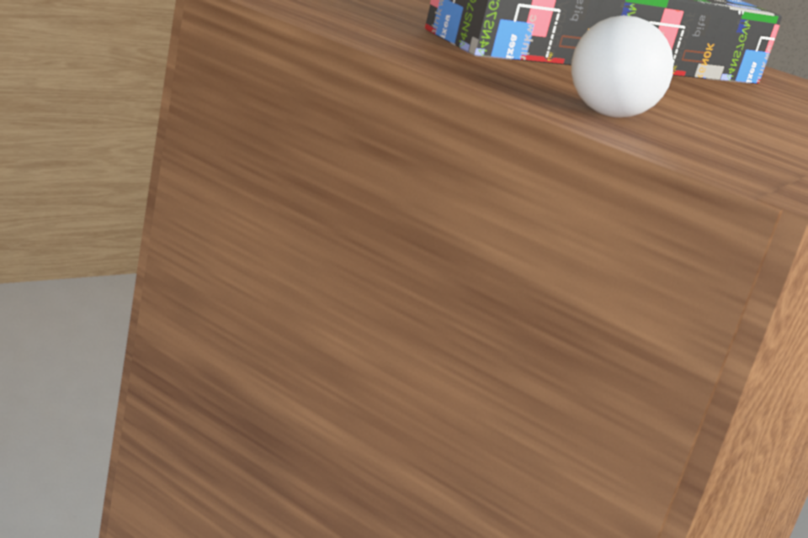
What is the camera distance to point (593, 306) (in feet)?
1.341

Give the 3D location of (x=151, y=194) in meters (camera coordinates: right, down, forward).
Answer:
(-0.121, -0.036, 0.536)

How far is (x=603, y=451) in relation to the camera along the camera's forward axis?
16.48 inches

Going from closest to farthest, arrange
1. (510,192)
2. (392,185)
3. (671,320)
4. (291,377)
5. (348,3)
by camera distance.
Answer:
(671,320), (510,192), (392,185), (291,377), (348,3)

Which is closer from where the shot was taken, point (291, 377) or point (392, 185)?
point (392, 185)

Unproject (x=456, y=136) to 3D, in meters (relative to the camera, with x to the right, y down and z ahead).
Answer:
(0.020, -0.051, 0.428)

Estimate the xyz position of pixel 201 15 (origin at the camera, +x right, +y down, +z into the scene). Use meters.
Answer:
(-0.089, -0.111, 0.491)

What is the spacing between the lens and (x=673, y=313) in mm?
391

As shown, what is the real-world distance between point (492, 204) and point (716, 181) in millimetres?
85

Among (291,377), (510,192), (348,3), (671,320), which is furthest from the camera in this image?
(348,3)

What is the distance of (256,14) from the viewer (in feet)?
1.551

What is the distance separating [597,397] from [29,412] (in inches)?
96.92

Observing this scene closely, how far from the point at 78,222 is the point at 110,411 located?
2.510 feet

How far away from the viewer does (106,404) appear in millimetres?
2765

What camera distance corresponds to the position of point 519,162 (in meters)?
0.414

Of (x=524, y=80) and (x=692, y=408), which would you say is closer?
(x=692, y=408)

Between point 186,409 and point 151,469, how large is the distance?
0.156 feet

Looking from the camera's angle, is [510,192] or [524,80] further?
[524,80]

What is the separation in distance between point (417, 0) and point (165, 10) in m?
2.712

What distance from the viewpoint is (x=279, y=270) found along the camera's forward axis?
19.44 inches

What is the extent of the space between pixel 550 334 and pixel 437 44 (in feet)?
0.491

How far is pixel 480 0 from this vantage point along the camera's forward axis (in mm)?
483

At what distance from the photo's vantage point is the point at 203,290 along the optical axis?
52.4cm
